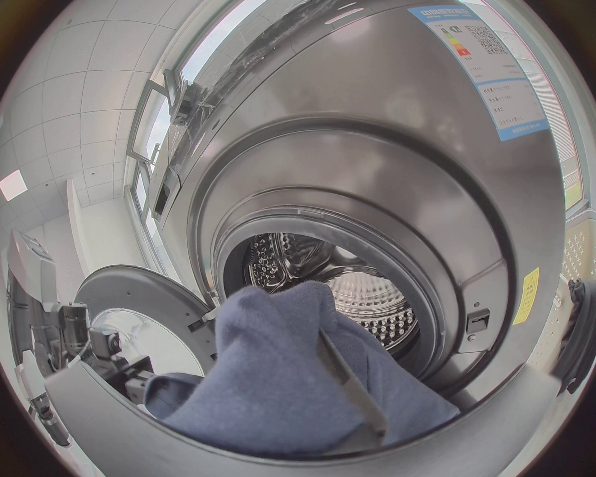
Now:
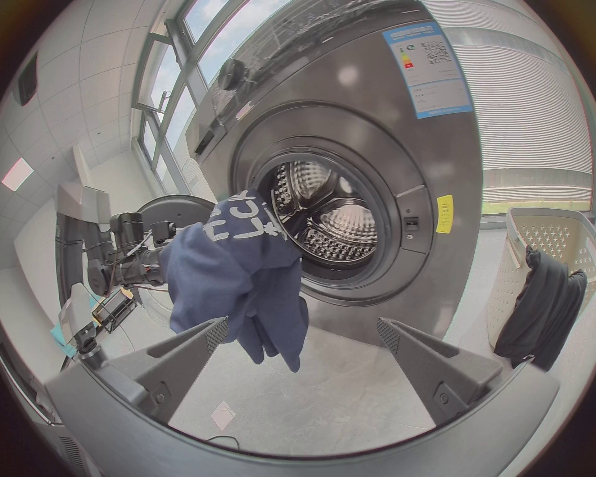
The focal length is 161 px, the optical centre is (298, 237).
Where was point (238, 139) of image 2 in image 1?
[194, 197]
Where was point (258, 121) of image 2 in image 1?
[217, 167]
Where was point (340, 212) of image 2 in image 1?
[341, 280]
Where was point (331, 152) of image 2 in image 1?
[343, 216]
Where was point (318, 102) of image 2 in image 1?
[313, 119]
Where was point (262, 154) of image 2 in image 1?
[226, 219]
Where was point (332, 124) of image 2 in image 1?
[343, 161]
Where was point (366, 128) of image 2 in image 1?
[413, 162]
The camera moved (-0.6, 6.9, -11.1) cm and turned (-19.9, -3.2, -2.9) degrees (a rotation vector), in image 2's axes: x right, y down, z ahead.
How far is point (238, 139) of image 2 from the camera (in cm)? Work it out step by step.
Same point in image 1: (194, 197)
Lens distortion: too large to triangulate
Estimated depth ≈ 27.8 cm
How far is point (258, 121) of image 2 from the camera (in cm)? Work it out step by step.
Same point in image 1: (217, 167)
Lens distortion: too large to triangulate
Estimated depth ≈ 23.5 cm
